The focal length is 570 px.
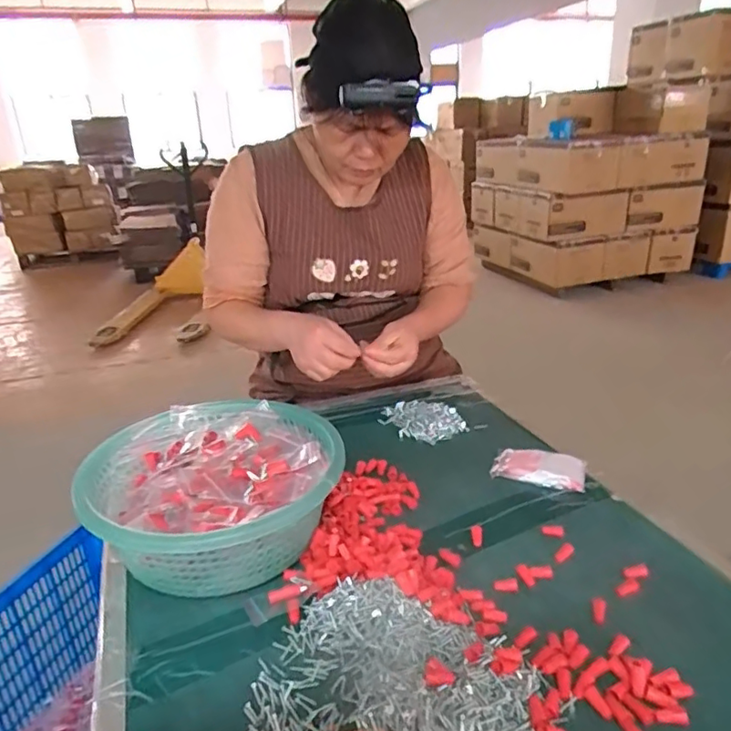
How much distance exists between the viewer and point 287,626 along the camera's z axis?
0.528 metres

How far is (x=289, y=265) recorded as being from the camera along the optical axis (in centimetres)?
104.4

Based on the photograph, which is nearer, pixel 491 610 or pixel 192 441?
pixel 491 610

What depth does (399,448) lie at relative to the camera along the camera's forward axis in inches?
33.13

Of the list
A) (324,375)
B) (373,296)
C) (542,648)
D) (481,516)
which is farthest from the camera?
(373,296)

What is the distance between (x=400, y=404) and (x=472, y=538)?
0.343m

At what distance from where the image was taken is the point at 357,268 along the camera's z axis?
1.018 meters

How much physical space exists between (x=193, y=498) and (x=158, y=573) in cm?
8.1

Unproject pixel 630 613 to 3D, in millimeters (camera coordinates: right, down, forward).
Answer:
(247, 231, 534)

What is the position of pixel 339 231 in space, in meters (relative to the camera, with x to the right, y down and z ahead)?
(-0.046, -0.237, 1.021)

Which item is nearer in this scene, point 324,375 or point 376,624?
point 376,624

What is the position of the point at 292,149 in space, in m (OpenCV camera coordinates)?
(-0.129, -0.378, 1.007)

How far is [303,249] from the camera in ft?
3.350

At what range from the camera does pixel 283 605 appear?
555 mm

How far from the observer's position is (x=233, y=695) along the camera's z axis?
0.473m

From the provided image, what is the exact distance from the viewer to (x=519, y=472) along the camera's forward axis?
75.4 centimetres

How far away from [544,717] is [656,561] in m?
0.239

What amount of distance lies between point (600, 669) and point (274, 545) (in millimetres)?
304

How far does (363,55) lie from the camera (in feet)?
2.943

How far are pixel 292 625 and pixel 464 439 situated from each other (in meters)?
0.414

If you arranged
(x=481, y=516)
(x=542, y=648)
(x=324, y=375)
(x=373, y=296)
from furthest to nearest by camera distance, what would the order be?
1. (x=373, y=296)
2. (x=324, y=375)
3. (x=481, y=516)
4. (x=542, y=648)

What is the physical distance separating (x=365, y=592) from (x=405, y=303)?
0.681m
